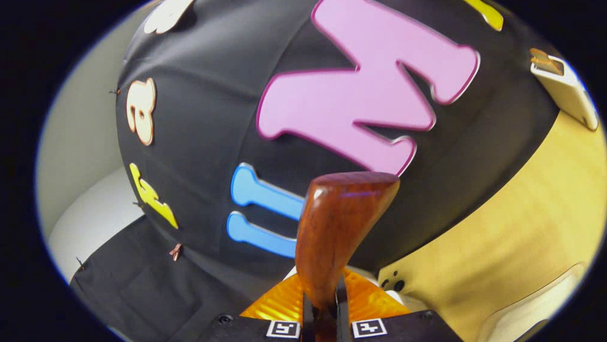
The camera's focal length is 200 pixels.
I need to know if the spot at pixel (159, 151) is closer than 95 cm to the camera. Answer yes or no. yes
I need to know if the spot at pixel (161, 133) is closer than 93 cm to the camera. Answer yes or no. yes
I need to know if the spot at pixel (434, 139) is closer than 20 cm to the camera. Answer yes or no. no
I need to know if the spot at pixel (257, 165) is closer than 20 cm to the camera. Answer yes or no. no
